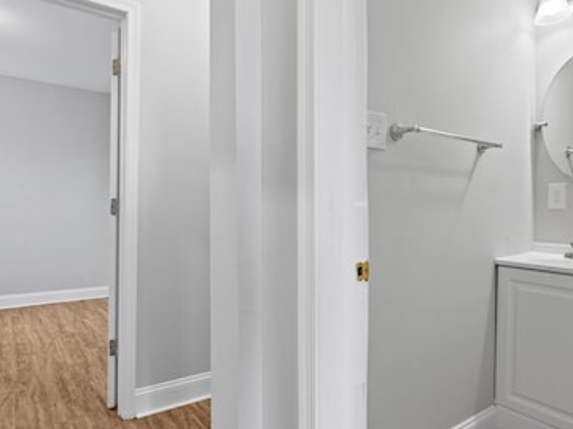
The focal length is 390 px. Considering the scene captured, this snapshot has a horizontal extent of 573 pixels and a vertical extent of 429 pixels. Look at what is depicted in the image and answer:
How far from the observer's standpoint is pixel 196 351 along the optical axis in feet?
7.08

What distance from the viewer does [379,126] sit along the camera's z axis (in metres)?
1.29

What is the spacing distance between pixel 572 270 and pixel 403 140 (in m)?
0.86

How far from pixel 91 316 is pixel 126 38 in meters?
2.87

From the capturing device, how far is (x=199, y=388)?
2158 millimetres

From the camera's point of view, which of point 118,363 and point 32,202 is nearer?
point 118,363

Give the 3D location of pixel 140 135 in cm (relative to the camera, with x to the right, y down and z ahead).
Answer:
(-74, -41, 199)

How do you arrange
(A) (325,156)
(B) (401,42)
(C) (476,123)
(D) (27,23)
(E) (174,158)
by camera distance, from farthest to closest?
1. (D) (27,23)
2. (E) (174,158)
3. (C) (476,123)
4. (B) (401,42)
5. (A) (325,156)

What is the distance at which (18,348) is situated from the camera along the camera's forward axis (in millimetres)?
2878

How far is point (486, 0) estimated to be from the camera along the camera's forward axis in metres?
1.69

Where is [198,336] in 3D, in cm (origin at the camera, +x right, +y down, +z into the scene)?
(-48, 66, 216)

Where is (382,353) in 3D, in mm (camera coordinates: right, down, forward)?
(323, 465, 1341)

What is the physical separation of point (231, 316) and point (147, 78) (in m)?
1.48

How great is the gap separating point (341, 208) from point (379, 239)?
0.55m

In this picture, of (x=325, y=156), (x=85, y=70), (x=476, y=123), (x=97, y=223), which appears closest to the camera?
(x=325, y=156)

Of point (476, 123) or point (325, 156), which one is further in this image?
point (476, 123)

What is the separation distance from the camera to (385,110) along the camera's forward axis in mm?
1327

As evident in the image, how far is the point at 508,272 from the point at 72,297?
440cm

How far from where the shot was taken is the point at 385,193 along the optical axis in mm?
1335

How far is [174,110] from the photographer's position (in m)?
2.09

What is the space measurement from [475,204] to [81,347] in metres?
2.84

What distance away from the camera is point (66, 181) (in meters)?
4.45

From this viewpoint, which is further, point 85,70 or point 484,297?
point 85,70
